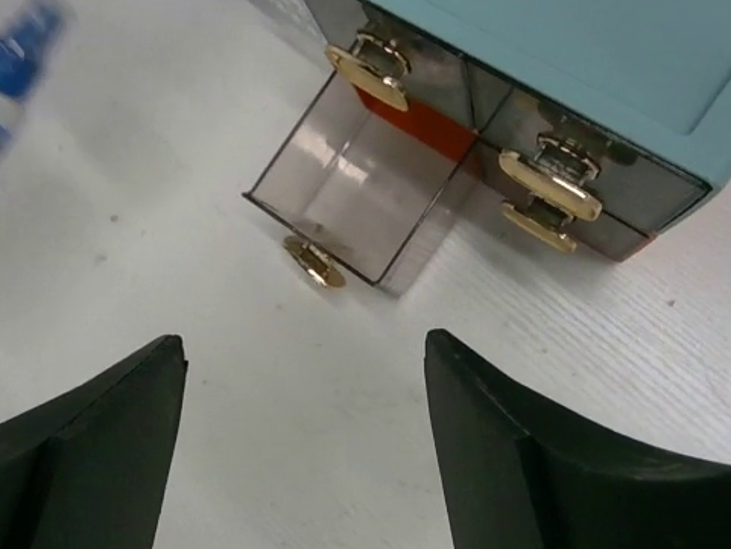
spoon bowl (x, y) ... not in this picture
